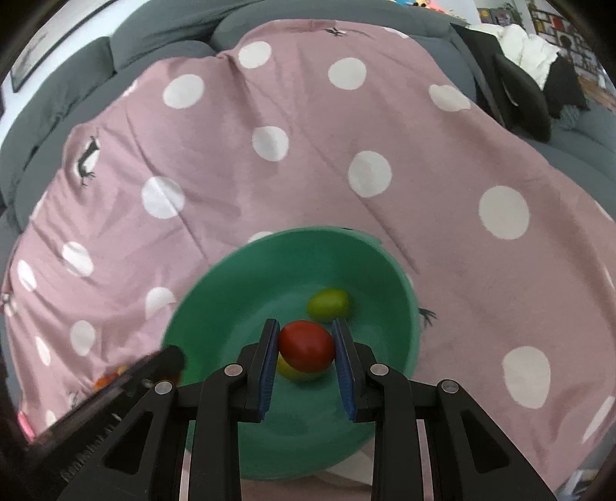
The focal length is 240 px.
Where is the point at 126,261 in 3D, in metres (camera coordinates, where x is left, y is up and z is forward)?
(0.290, 0.003, 0.302)

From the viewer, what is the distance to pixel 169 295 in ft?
1.143

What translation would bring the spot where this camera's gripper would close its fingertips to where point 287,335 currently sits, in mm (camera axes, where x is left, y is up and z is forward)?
(10, 3, -22)

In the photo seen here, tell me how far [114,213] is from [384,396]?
396mm

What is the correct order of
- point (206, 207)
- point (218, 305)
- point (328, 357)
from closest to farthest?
point (328, 357)
point (218, 305)
point (206, 207)

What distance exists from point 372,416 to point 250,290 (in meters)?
0.200

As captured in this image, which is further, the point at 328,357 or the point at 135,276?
the point at 135,276

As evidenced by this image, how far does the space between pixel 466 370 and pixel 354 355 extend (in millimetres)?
151

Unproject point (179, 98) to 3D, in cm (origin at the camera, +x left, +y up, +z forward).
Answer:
(19.3, 25.2, 25.8)

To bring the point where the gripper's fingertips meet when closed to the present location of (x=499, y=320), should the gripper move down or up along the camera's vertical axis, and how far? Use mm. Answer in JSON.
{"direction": "down", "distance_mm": 20}

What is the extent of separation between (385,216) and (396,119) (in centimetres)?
14.8

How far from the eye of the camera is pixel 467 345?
0.568 feet

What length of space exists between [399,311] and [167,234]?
33.7cm

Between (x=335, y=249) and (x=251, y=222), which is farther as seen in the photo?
(x=251, y=222)

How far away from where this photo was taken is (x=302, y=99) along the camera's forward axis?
1.053 feet

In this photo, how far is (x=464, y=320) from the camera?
190mm

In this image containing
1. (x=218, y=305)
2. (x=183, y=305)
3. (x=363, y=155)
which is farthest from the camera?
(x=363, y=155)

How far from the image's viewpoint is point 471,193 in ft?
0.765

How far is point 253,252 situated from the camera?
23.2 centimetres

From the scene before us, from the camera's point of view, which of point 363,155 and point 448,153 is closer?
point 448,153

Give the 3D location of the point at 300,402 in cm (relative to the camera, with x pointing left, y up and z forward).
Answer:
(0.5, -11.7, 17.7)

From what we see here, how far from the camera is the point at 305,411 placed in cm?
16.9

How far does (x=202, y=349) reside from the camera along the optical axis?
20.7 centimetres

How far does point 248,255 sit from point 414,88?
13.40 inches

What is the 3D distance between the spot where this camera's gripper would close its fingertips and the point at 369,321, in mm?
91

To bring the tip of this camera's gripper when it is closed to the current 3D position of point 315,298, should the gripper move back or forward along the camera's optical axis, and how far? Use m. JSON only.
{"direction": "forward", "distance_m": 0.091}

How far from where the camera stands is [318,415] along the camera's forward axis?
6.41 inches
